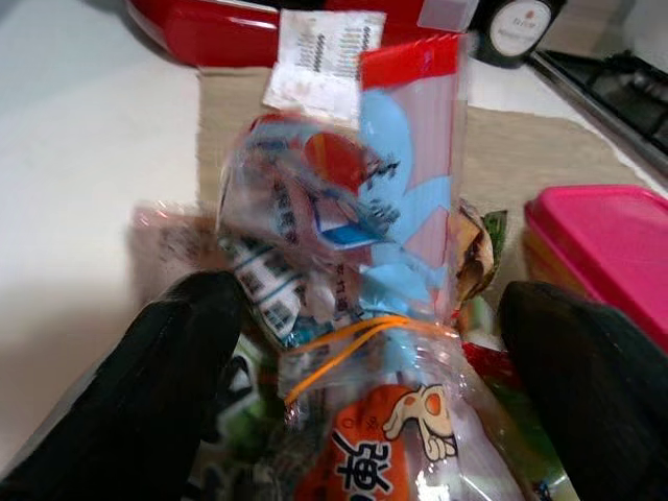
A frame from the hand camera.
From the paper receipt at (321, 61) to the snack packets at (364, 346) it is 242 mm.
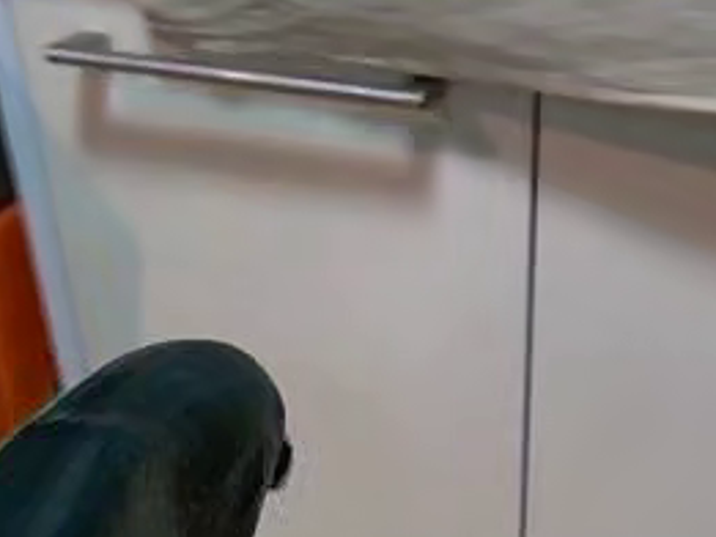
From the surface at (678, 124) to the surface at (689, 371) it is 130 mm.
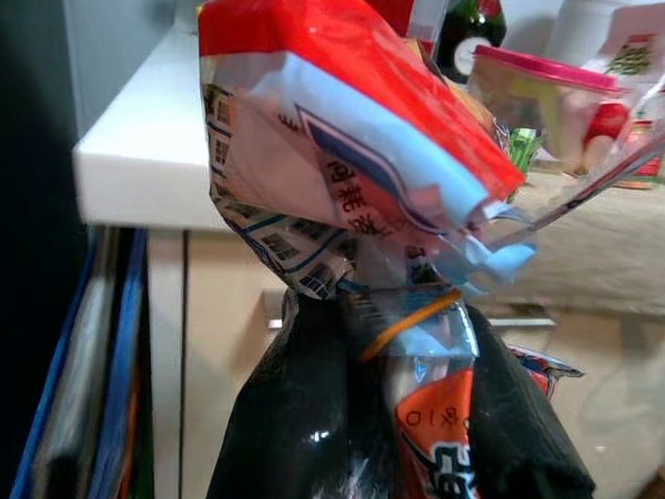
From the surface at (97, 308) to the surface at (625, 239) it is 321 mm.
